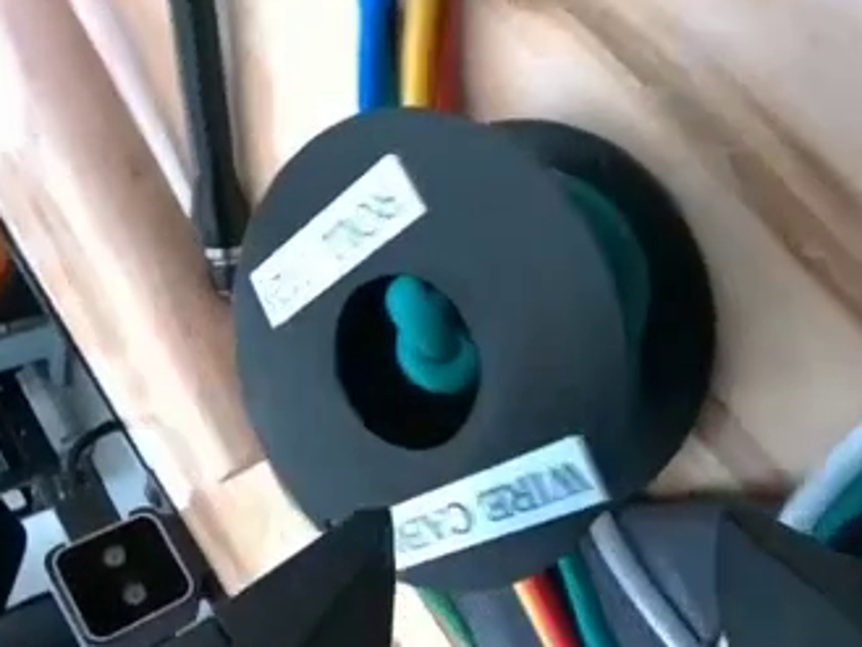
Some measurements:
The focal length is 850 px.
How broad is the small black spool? 4.4 cm
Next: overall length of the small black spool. 7.4 cm
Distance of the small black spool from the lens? 12.3 cm
